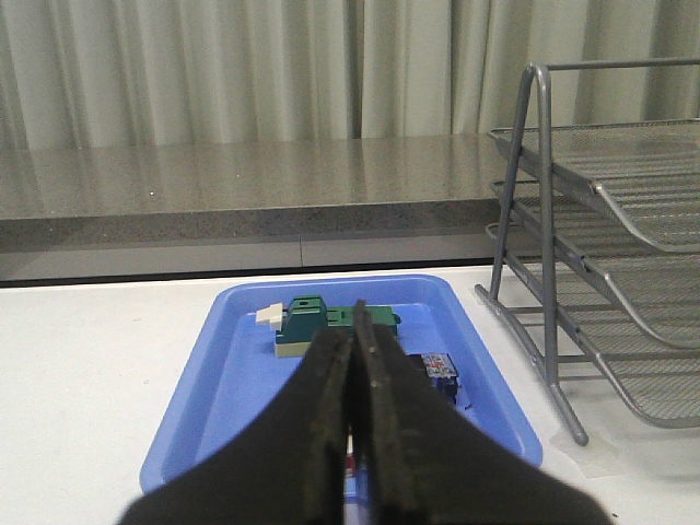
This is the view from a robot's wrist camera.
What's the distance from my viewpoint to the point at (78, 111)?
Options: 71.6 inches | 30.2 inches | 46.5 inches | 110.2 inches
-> 46.5 inches
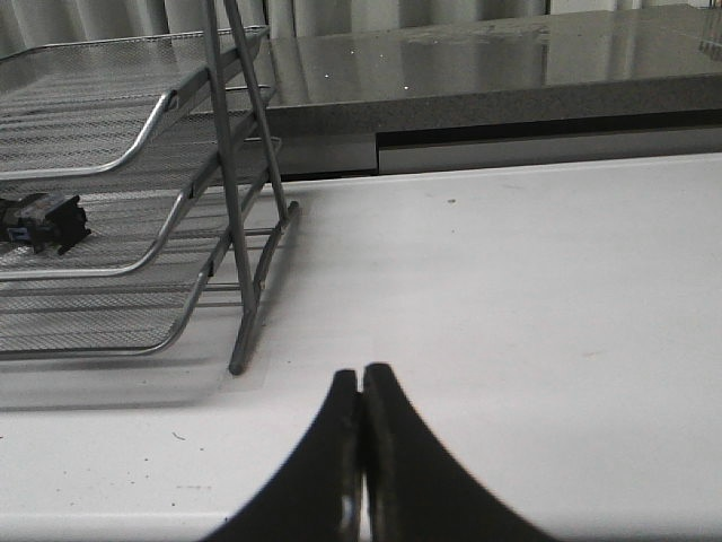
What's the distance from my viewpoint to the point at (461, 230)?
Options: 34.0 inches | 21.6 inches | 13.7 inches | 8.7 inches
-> 21.6 inches
